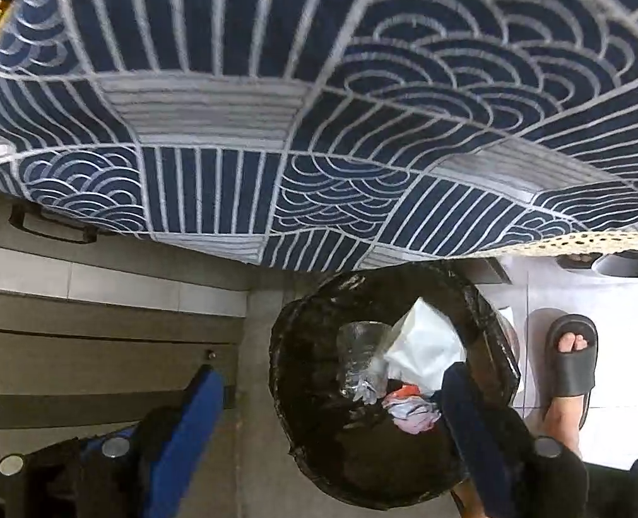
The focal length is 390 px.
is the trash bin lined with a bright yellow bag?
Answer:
no, the bag lining the bin is black.
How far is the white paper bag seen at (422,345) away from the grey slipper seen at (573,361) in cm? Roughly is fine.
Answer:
46 cm
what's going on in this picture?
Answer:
an open gripper is over a trash bin with some rubbish in it, with blue and white patterned fabric across the top and a person's sandaled foot on the right.
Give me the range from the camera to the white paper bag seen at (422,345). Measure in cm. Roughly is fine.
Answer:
38 cm
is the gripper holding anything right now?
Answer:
no, its jaws are open and don't seem to be holding anything.
